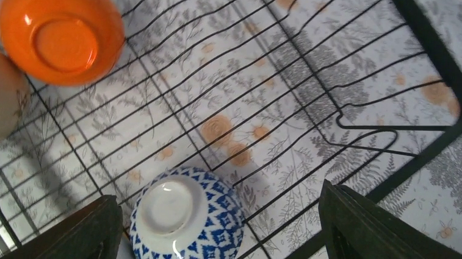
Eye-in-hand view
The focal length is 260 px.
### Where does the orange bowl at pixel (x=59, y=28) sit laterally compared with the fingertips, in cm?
Something like 14.2 centimetres left.

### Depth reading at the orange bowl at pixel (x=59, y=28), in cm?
The orange bowl at pixel (x=59, y=28) sits about 22.7 centimetres away.

